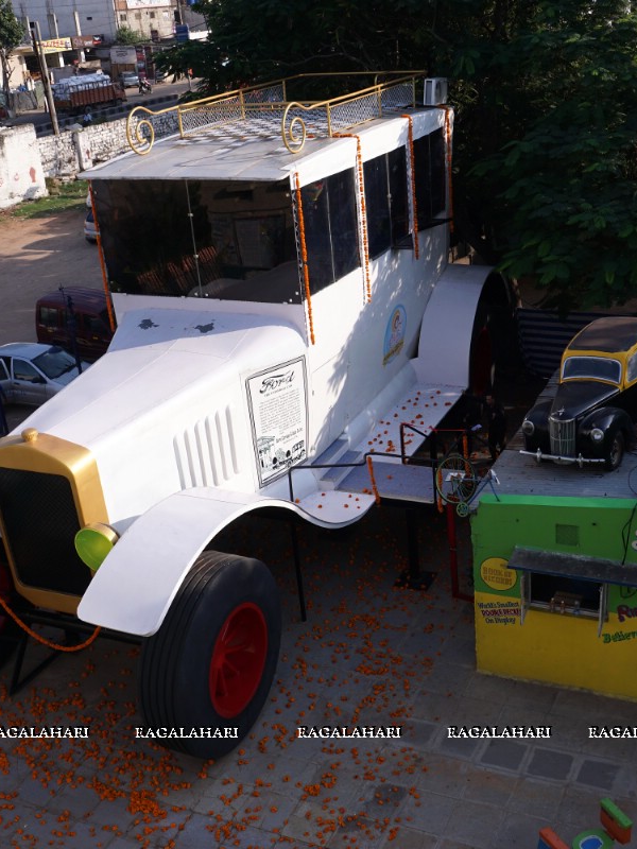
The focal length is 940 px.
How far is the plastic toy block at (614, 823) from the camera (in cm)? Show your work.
Opposite edges: (600, 804), (631, 837)
Real size: about 34.1 cm
Size in pixels = sqrt((631 - 600)^2 + (837 - 804)^2) = 45 px
Depth = focal length * real size / size in pixels = 940 * 34.1 / 45 = 712.3 cm
